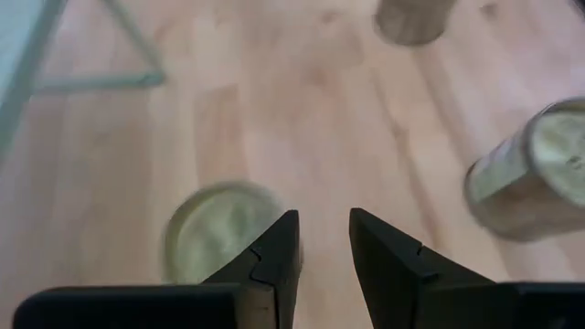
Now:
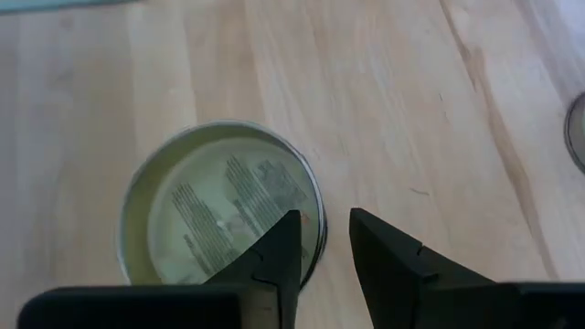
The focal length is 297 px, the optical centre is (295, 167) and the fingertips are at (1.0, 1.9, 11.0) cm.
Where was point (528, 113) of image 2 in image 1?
[439, 176]
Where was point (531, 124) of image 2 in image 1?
[441, 184]
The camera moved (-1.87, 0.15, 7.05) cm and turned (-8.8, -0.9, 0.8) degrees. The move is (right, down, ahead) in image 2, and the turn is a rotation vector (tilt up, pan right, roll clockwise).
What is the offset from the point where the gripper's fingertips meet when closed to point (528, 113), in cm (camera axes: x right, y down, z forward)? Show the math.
In image 1: (439, 176)
Lens distortion: small
Without the rotation = (439, 176) rotated by (8.8, 0.9, -0.8) degrees = (446, 128)
Shift in x = 446 - 528 = -82 px
Pixels from centre = 446 - 295 = 151 px
Depth = (focal length * move right - pixels from centre * move ahead) / shift = (297 * (-1.87) - 151 * 7.05) / (-82) = (-555.39 - 1064.55) / (-82) = -1619.94 / (-82) = 19.8 cm
Right of the camera ~ 15.8 cm
Down from the camera ~ -3.6 cm
Offset = (right, down, depth) - fingertips = (15.8, -3.6, 19.8) - (1.0, 1.9, 11.0) = (14.8, -5.5, 8.8) cm
Would closing now pinch that exact spot? no
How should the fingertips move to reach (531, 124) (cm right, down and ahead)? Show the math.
In image 1: (441, 184)
Lens distortion: small
Without the rotation = (441, 184) rotated by (8.8, 0.9, -0.8) degrees = (447, 136)
Shift in x = 447 - 531 = -84 px
Pixels from centre = 447 - 295 = 152 px
Depth = (focal length * move right - pixels from centre * move ahead) / shift = (297 * (-1.87) - 152 * 7.05) / (-84) = (-555.39 - 1071.6) / (-84) = -1626.99 / (-84) = 19.4 cm
Right of the camera ~ 15.7 cm
Down from the camera ~ -2.8 cm
Offset = (right, down, depth) - fingertips = (15.7, -2.8, 19.4) - (1.0, 1.9, 11.0) = (14.7, -4.7, 8.4) cm
Would closing now pinch that exact spot? no
